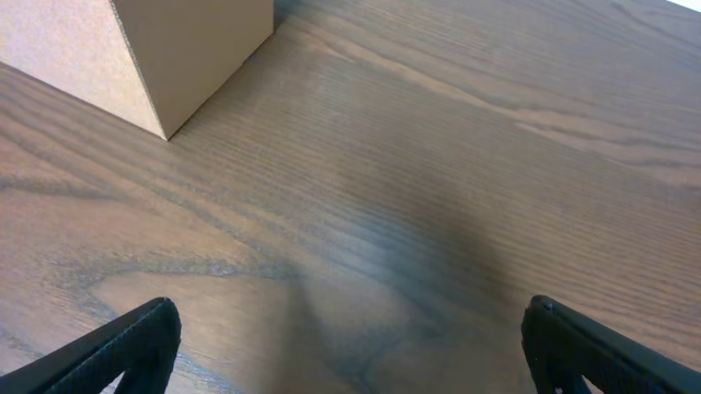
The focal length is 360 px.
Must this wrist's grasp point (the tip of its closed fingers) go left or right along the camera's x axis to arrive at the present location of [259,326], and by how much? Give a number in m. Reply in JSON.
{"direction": "left", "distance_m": 0.044}

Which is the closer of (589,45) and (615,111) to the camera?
(615,111)

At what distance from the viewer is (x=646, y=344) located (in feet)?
0.69

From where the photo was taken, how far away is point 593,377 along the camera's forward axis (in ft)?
0.22

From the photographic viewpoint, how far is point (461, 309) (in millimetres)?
201

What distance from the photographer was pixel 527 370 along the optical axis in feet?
0.62

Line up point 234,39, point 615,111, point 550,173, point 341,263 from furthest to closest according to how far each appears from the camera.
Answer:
point 615,111, point 550,173, point 234,39, point 341,263

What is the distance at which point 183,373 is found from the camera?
0.16 metres

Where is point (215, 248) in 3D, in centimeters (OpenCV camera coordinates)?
(-7.2, 2.9, 19.4)

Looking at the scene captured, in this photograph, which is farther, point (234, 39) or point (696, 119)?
point (696, 119)

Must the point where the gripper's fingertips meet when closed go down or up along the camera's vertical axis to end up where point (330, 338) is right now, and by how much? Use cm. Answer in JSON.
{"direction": "down", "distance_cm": 3.8}

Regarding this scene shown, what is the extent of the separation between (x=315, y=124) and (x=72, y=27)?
0.463ft

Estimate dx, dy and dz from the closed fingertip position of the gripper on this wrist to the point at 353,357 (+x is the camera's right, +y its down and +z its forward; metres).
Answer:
(0.003, 0.047, 0.084)

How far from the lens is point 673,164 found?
0.973ft

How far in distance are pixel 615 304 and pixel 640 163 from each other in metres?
0.14

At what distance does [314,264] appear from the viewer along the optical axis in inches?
7.85

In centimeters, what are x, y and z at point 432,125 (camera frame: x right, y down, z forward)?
(6.5, -5.4, 27.1)

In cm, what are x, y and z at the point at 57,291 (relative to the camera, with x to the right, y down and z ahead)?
(-14.0, 4.7, 17.0)

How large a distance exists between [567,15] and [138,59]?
17.22 inches

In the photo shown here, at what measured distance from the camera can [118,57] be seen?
0.17 m

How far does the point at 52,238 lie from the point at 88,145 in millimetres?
61

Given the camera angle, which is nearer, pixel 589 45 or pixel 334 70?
pixel 334 70

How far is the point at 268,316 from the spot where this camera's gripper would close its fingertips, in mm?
99

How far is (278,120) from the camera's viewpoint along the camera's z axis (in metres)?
0.25

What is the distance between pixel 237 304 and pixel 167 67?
0.440 ft

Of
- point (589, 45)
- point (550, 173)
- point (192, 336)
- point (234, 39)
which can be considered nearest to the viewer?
point (192, 336)

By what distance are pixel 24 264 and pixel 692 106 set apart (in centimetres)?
54.0
